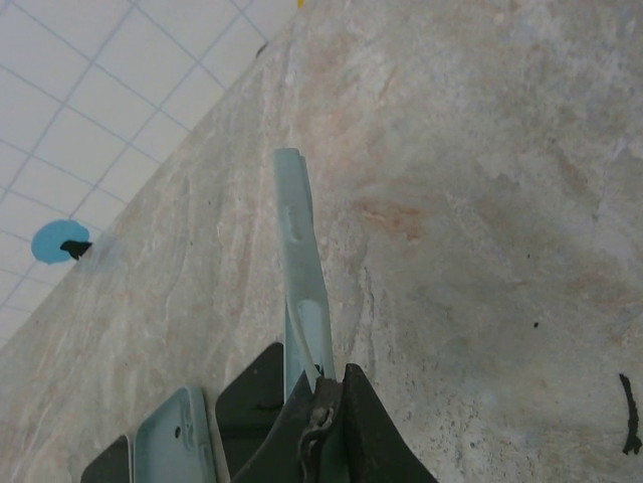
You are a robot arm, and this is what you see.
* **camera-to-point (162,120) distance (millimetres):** 470
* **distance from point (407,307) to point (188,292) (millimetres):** 209
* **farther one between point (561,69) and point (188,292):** point (188,292)
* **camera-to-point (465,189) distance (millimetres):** 207
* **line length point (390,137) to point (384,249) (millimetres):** 79
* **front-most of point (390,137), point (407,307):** point (407,307)
